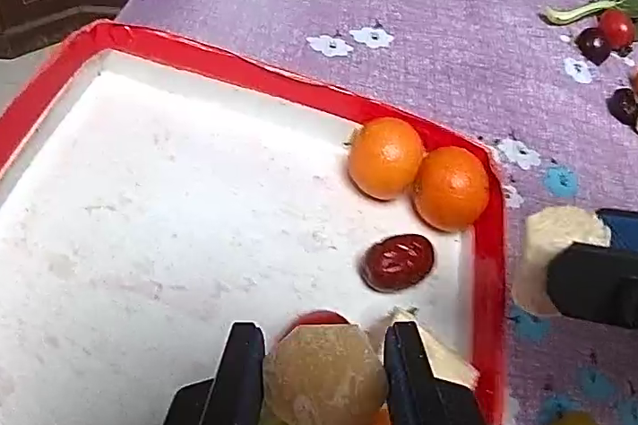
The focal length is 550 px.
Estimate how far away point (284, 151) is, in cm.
25.3
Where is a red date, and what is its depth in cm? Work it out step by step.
Location: (399, 262)
Edges: (387, 238), (407, 289)
Size in pixels = sqrt((407 - 387)**2 + (289 - 238)**2) = 55 px
Actual size ~ 2.1 cm
Distance = focal length * actual size / size in pixels = 550 * 2.1 / 55 = 21.0 cm
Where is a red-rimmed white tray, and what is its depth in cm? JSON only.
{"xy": [134, 40], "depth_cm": 24.4}
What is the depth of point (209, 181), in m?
0.23
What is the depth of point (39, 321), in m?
0.17
